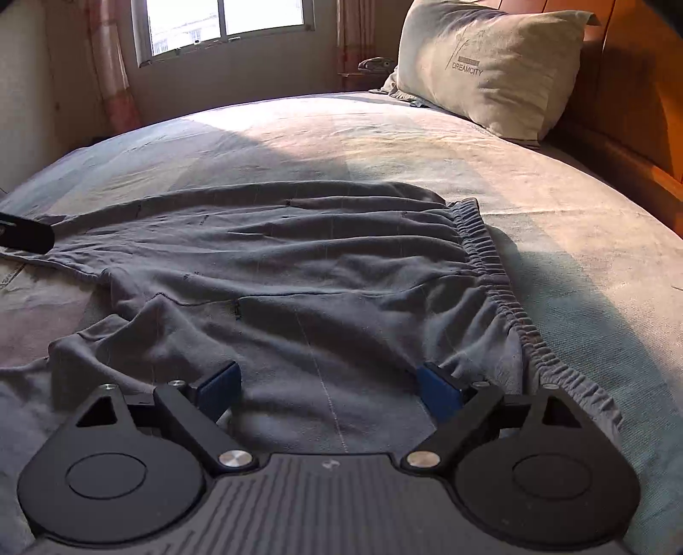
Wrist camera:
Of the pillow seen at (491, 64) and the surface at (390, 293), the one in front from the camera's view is the surface at (390, 293).
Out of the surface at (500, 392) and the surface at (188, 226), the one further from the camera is the surface at (188, 226).
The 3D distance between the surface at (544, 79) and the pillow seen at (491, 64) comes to 11.6cm.
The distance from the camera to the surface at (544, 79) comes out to 38.6cm.
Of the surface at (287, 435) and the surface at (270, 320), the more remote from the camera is the surface at (270, 320).
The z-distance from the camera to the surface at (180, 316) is 17.9cm.
